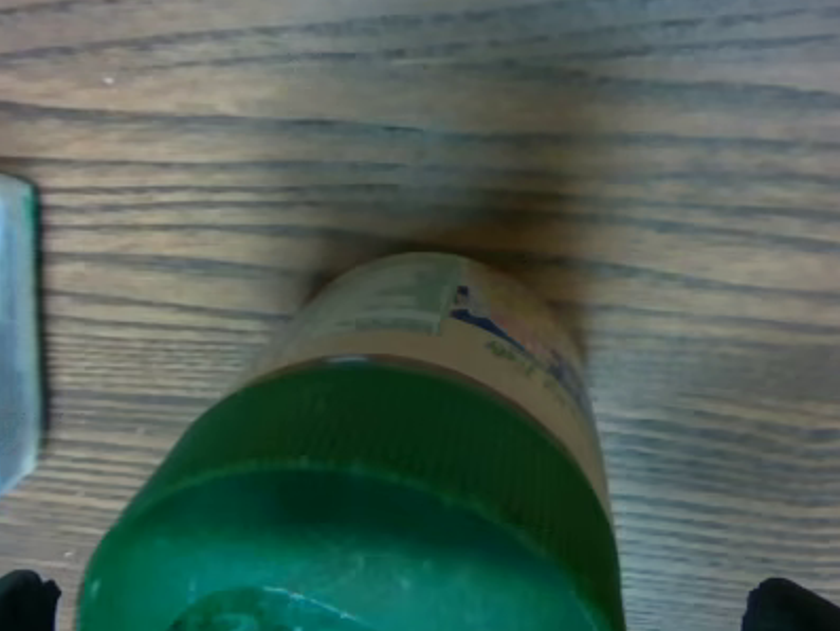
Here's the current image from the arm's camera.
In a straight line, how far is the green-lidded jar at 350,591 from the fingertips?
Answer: approximately 2.4 centimetres
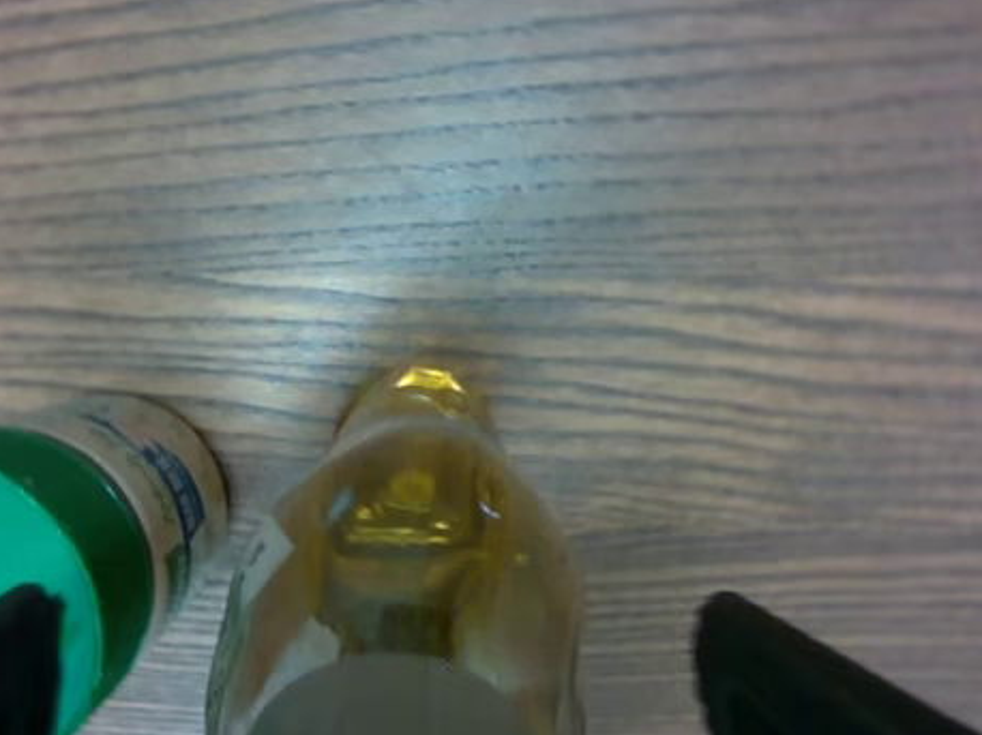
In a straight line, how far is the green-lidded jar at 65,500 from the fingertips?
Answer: approximately 7.0 centimetres
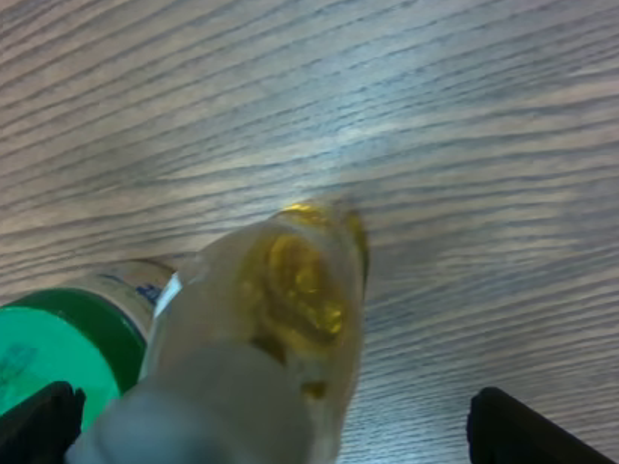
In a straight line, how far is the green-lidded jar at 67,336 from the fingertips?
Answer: approximately 8.7 centimetres
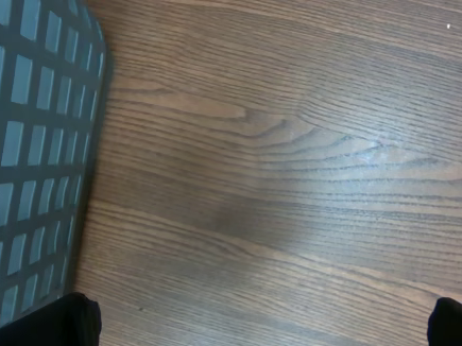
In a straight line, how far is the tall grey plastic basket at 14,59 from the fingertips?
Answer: approximately 19.6 centimetres
